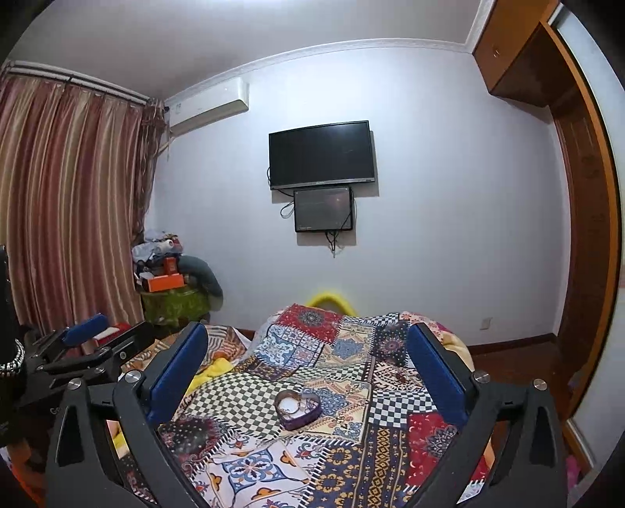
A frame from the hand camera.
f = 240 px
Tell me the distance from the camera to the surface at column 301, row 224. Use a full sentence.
Measured from the camera, the surface at column 301, row 224 is 5.4 ft away.

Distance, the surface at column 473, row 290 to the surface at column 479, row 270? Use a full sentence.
The segment joining the surface at column 473, row 290 and the surface at column 479, row 270 has a length of 0.5 ft.

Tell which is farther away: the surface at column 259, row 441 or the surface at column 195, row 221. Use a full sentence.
Comparing the surface at column 195, row 221 and the surface at column 259, row 441, the more distant object is the surface at column 195, row 221.

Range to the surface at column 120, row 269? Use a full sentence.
Measured from the camera, the surface at column 120, row 269 is 5.2 ft away.

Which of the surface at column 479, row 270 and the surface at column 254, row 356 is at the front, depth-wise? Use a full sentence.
The surface at column 479, row 270 and the surface at column 254, row 356 differ in depth, and the closer of them is the surface at column 254, row 356.

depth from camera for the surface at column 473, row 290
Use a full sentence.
The range from the camera to the surface at column 473, row 290 is 4.7 ft.

